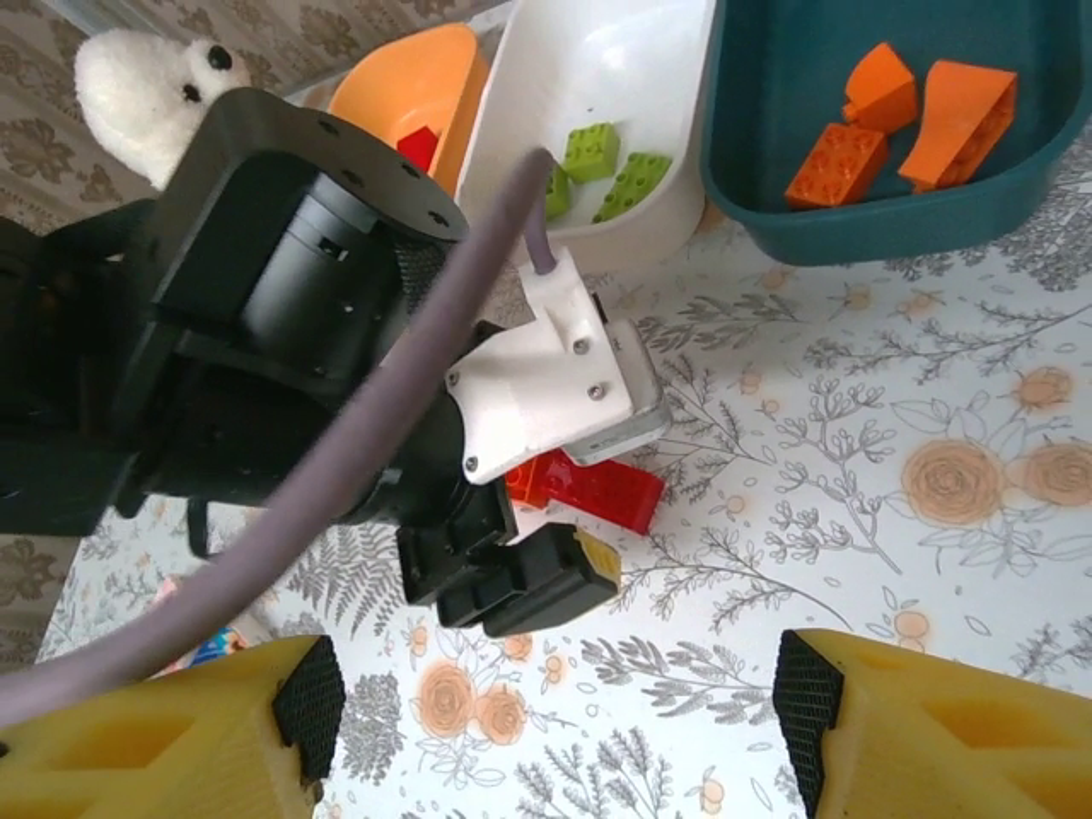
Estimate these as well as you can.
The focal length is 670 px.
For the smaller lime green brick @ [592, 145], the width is 1.5 in.
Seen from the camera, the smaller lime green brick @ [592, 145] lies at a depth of 17.8 in.
